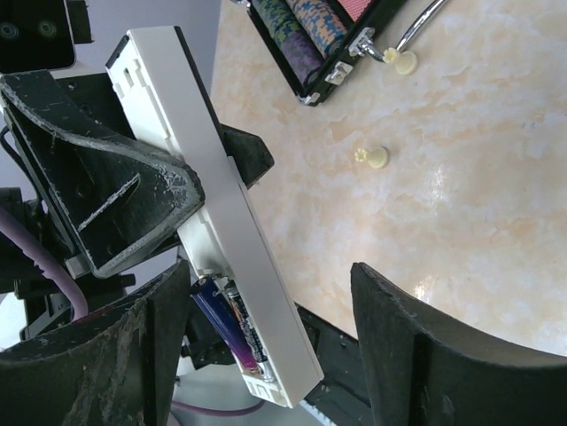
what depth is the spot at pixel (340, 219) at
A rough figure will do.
Around 48 cm.
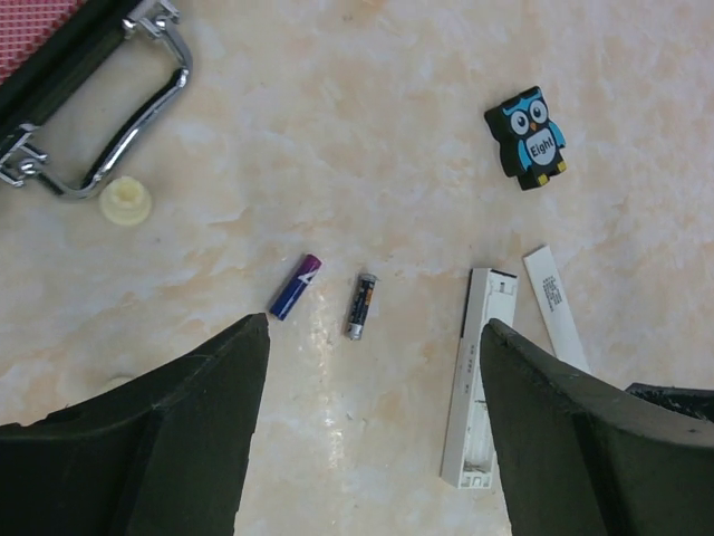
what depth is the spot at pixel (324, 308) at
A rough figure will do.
Around 30 cm.
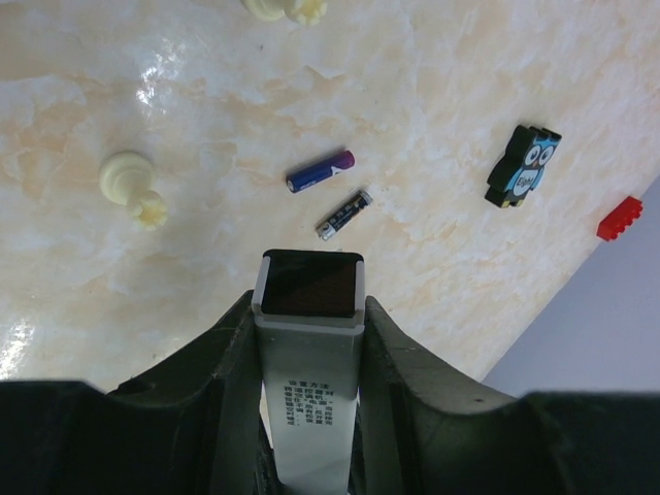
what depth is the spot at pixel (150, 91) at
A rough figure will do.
Around 18 cm.
